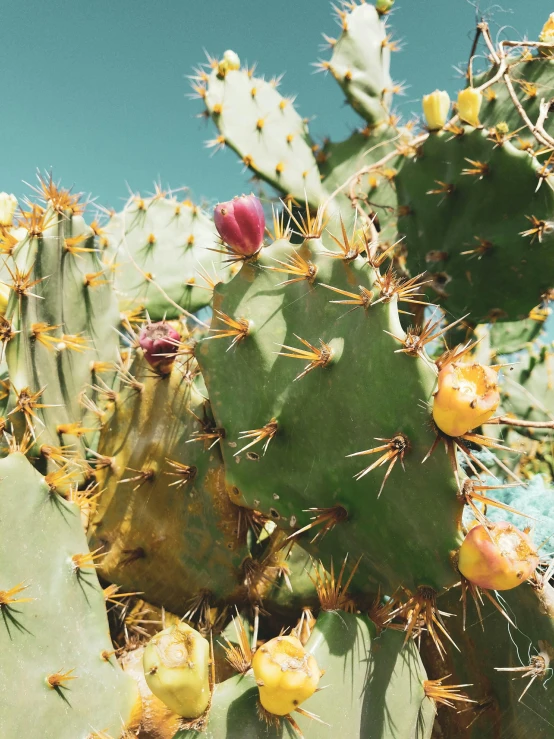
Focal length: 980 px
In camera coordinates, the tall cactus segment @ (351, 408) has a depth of 27 in.
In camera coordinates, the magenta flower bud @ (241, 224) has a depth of 29 in.
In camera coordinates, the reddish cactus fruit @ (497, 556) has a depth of 23 in.
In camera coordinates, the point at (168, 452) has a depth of 34 in.
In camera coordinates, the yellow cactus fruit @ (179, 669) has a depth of 24 in.
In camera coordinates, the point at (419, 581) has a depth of 26 in.
